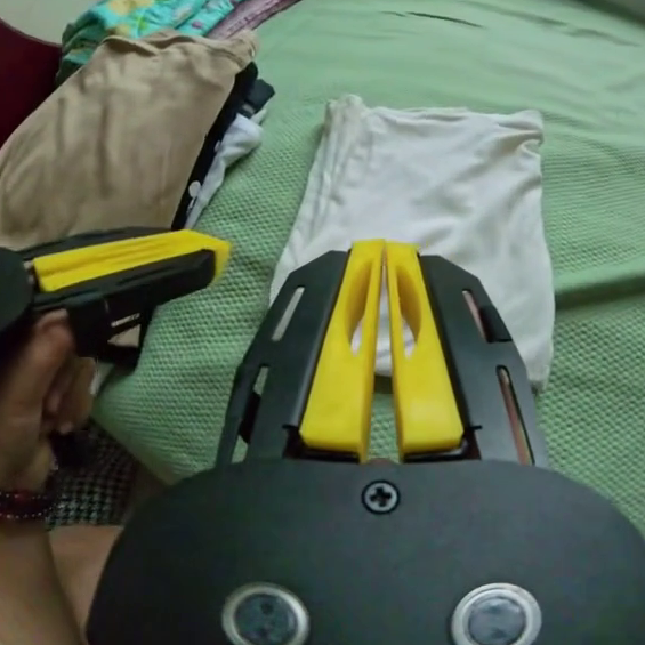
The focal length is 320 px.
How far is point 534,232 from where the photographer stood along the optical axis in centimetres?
23.4

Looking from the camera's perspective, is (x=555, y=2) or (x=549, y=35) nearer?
(x=549, y=35)

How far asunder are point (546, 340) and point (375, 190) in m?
0.210

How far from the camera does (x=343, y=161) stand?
29.9cm

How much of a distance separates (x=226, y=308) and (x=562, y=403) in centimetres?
31.6

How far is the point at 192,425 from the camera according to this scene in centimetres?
29.7

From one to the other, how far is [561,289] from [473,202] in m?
0.118

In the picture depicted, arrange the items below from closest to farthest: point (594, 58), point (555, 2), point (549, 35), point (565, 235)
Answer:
point (565, 235)
point (594, 58)
point (549, 35)
point (555, 2)

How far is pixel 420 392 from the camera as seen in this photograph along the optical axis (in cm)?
7.0

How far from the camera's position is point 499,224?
249 mm

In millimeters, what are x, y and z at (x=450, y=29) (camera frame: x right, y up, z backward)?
(229, 577, -415)

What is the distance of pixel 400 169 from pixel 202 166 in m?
0.209

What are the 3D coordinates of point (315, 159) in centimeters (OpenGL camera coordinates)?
(-1.3, 17.7, -32.2)

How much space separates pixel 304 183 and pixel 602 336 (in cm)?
33.9

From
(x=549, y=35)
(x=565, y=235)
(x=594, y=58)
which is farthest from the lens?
(x=549, y=35)

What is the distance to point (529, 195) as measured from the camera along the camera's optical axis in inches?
9.70

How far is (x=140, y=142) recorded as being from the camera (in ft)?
0.879

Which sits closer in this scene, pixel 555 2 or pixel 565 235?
pixel 565 235

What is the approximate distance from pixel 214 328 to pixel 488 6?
927mm

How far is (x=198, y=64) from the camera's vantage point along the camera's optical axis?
0.861 ft

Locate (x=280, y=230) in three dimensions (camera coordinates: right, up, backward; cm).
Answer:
(-4.5, 9.1, -31.4)

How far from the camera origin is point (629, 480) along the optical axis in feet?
0.571

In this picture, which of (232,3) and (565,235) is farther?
(232,3)
